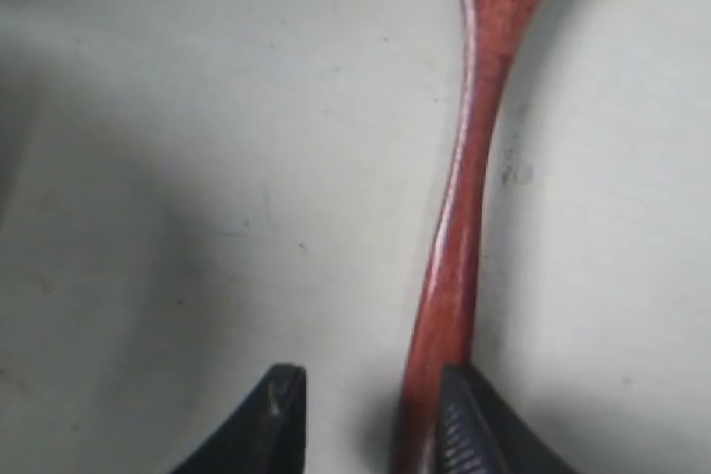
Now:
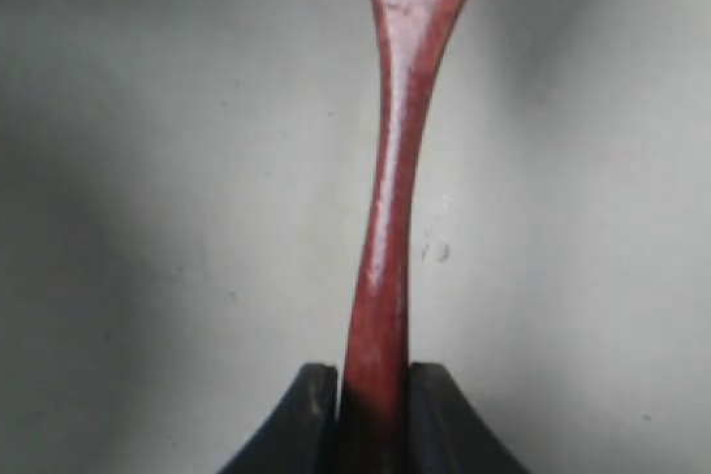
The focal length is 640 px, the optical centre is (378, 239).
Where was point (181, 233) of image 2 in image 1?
[243, 185]
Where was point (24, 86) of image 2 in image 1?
[78, 55]
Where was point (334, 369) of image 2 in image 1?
on the gripper
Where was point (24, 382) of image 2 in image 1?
[101, 355]
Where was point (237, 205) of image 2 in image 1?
[297, 148]
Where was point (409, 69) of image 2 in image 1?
moved
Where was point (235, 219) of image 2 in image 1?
[295, 164]
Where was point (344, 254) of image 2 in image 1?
[416, 189]
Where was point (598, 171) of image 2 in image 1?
[701, 59]
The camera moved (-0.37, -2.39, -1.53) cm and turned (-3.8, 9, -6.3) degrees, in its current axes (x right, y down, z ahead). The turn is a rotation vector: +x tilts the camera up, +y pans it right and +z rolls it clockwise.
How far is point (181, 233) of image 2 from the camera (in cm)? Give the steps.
In image 1: (243, 185)
Lens distortion: small
Corrected for the turn = (243, 185) rotated by (3.8, -9, 6.3) degrees = (142, 117)
Shift in y = 117 - 233 = -116 px
Pixels from centre = 117 - 239 = -122 px
Depth = (focal length * move down - pixels from centre * move ahead) / shift = (640 * (-2.39) - (-122) * (-1.53)) / (-116) = (-1529.6 - 186.66) / (-116) = -1716.26 / (-116) = 14.8 cm
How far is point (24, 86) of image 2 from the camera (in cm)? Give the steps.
In image 1: (78, 55)
Lens distortion: small
Corrected for the turn = (78, 55) rotated by (3.8, -9, 6.3) degrees = (-37, -53)
Shift in y = -53 - 86 = -139 px
Pixels from centre = -53 - 239 = -292 px
Depth = (focal length * move down - pixels from centre * move ahead) / shift = (640 * (-2.39) - (-292) * (-1.53)) / (-139) = (-1529.6 - 446.76) / (-139) = -1976.36 / (-139) = 14.2 cm
